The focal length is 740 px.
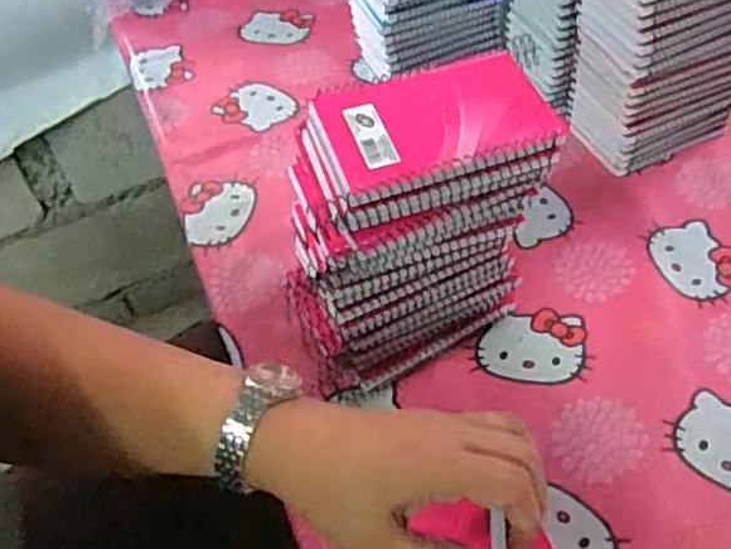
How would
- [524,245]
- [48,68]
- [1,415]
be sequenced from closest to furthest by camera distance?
1. [1,415]
2. [524,245]
3. [48,68]

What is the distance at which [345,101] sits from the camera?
0.444 metres

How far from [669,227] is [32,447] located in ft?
1.702

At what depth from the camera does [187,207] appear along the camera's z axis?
0.698 m

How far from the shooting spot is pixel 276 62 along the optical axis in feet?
2.728

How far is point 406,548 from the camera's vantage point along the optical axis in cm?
34.4

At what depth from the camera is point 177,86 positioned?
0.816m

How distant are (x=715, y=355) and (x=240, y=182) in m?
0.442

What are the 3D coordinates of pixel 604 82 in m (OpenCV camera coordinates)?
(0.210, -0.168, 0.627)

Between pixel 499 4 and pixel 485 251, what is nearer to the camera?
pixel 485 251

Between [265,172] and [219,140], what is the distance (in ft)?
0.240

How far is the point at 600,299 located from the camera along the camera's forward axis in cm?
60.2

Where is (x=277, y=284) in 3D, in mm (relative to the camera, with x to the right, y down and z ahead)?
(-73, 8, 636)

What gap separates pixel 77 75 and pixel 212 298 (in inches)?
24.77

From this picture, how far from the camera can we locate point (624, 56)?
1.925ft

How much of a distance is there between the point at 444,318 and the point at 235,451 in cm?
22.1

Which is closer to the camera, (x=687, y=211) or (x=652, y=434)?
(x=652, y=434)

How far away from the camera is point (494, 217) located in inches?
17.99

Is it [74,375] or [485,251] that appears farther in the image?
[485,251]

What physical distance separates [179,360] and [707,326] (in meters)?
0.414

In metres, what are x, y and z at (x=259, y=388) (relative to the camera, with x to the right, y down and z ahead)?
(-0.052, 0.056, 0.378)

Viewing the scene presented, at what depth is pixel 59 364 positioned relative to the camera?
1.275 ft

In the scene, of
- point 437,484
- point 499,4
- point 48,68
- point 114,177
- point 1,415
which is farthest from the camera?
point 114,177
